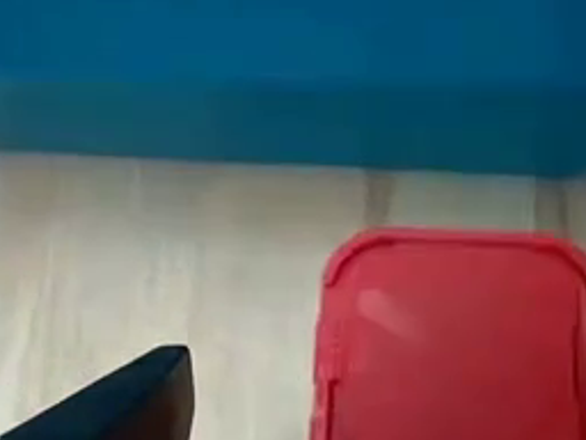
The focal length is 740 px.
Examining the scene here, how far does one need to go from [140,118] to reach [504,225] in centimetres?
10.3

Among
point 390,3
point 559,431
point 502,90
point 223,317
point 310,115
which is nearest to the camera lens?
point 559,431

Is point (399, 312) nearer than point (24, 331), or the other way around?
point (399, 312)

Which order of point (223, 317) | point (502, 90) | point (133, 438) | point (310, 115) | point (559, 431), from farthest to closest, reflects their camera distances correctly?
1. point (223, 317)
2. point (310, 115)
3. point (502, 90)
4. point (559, 431)
5. point (133, 438)

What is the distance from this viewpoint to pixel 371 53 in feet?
0.749

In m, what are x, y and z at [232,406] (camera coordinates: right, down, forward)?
(-0.016, 0.051, 0.202)

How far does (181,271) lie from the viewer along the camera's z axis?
215mm

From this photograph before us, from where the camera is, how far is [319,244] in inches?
8.38

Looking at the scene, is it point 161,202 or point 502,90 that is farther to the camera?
point 161,202

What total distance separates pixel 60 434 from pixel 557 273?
8.3 centimetres

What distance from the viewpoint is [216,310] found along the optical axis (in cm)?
21.0

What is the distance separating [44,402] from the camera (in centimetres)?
20.9

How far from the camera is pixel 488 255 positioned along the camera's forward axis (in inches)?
4.88

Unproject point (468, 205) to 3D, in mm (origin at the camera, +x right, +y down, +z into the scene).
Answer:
(50, -4, 211)

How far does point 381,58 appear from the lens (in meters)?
0.227

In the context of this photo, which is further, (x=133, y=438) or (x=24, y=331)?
(x=24, y=331)

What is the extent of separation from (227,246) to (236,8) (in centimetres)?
7.8

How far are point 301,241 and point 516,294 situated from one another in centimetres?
9.8

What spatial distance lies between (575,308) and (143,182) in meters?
0.142

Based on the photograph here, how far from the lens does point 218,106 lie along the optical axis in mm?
171

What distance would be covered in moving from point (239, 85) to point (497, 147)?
0.069m

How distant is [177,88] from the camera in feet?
0.530

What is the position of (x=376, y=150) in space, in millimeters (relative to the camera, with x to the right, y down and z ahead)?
(22, -18, 196)
